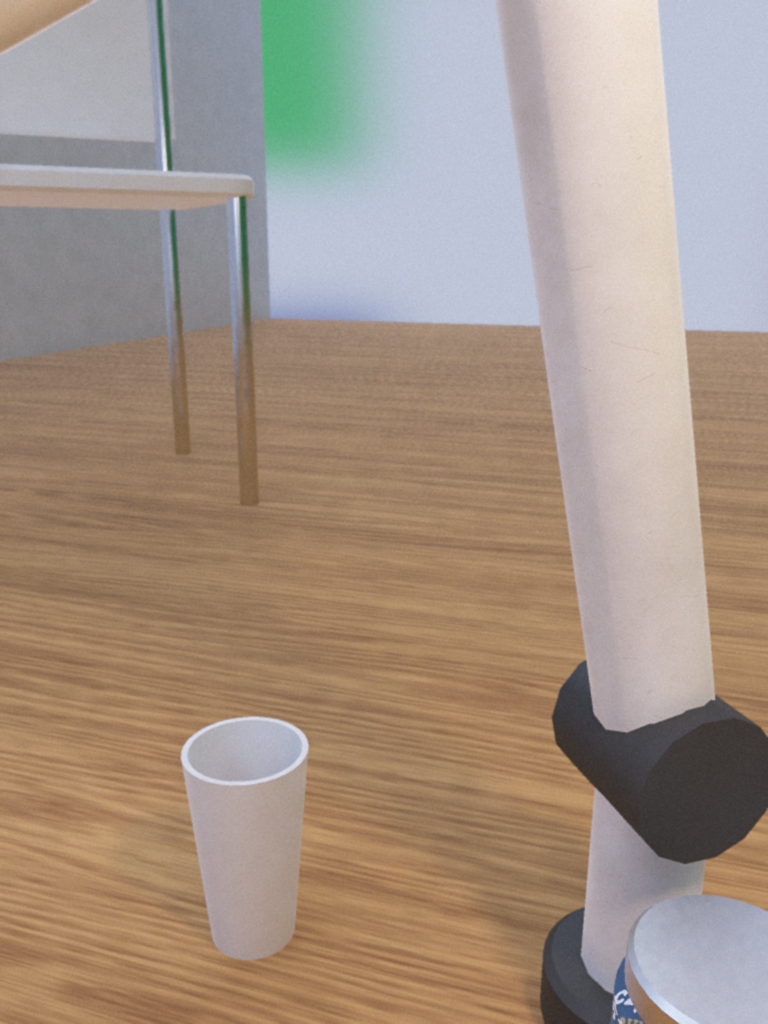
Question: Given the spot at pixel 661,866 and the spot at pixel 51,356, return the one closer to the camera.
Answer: spot at pixel 661,866

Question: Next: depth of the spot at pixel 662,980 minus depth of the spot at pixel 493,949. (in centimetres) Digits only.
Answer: -20

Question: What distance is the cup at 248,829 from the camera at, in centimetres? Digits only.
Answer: 44

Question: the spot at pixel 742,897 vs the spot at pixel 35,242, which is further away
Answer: spot at pixel 35,242

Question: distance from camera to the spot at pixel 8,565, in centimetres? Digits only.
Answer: 105

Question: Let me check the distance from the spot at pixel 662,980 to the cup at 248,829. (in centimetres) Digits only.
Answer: 22

